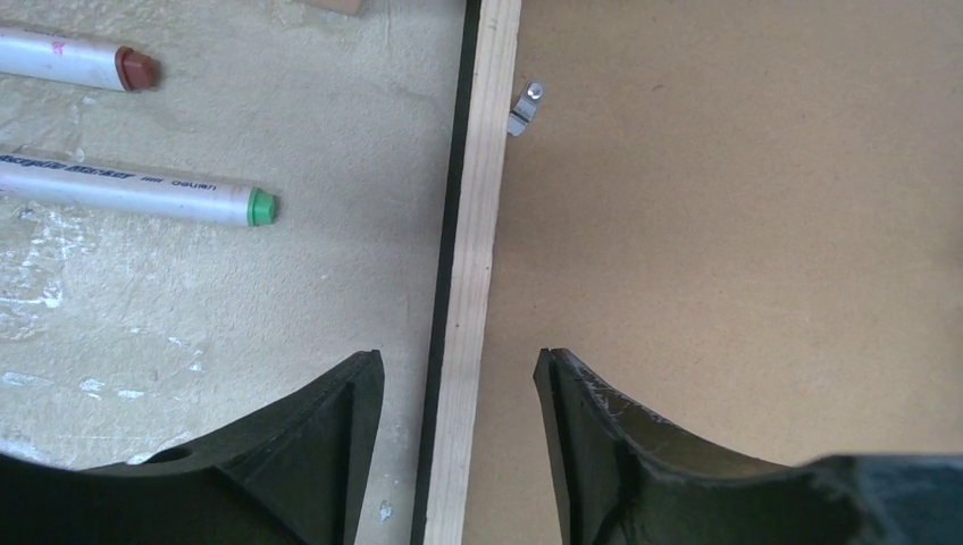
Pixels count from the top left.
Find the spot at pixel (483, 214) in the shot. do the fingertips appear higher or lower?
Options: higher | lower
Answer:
lower
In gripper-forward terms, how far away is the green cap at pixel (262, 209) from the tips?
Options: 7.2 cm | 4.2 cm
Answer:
4.2 cm
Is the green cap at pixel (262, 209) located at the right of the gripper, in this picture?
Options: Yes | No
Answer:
No
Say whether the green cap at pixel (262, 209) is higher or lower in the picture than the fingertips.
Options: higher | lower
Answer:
higher
